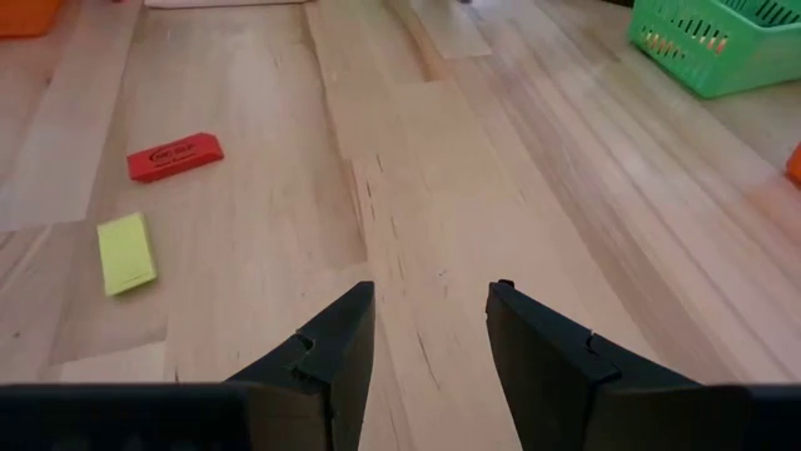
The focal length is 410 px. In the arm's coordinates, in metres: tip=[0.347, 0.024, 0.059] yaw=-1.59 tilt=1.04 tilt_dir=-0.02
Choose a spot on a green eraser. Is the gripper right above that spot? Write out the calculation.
Green eraser: pixel (127, 258)
Going straight down, the gripper lands at: (421, 384)
Offset right in the image: about -0.137 m
Offset up in the image: about 0.052 m
Image right, in the arm's axes = (cos(yaw), sin(yaw)) = (cos(-1.59), sin(-1.59)) = (-0.019, -1.000)
Image up, in the arm's axes = (-sin(yaw), cos(yaw)) = (1.000, -0.019)
Move = offset right * image right + offset up * image up = -0.137 * (-0.019, -1.000) + 0.052 * (1.000, -0.019) = (0.055, 0.136) m
Goal = tip + move = (0.347, 0.024) + (0.055, 0.136) = (0.402, 0.160) m
Distance to move = sqrt(0.055^2 + 0.136^2) = 0.147 m
Lined up (within 0.02 m)? 0.147 >= 0.02, so no
